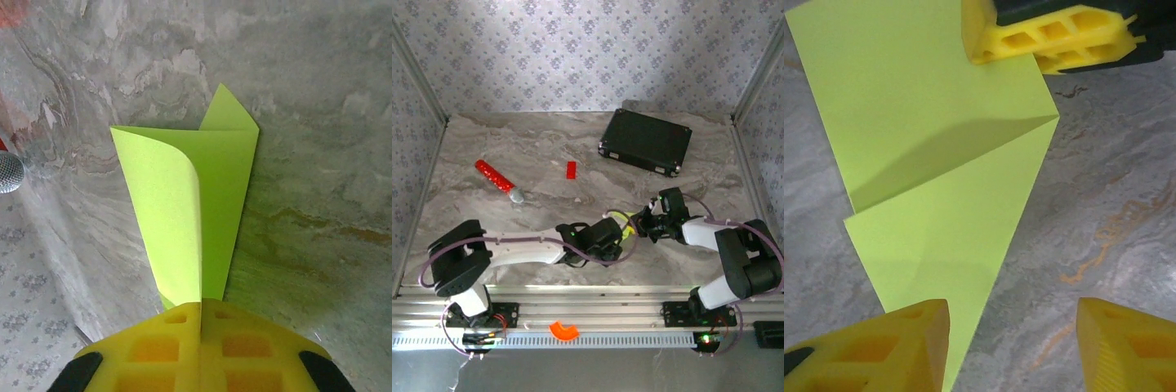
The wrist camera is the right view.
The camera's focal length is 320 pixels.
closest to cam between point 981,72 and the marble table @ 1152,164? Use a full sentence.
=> Of point 981,72 and the marble table @ 1152,164, the camera is closer to point 981,72.
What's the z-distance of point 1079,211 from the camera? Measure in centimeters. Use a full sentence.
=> Point 1079,211 lies at roughly 14.8 cm from the camera.
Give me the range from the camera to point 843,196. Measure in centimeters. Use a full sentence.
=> Point 843,196 appears at a camera distance of 14.6 cm.
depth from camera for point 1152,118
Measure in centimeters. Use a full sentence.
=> From where the picture was taken, point 1152,118 is about 15.4 cm away.
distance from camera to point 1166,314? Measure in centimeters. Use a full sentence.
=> Looking through the camera, point 1166,314 is about 14.4 cm away.
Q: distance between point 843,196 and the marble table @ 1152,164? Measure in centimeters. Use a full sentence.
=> Between point 843,196 and the marble table @ 1152,164, the distance is 14.6 cm.
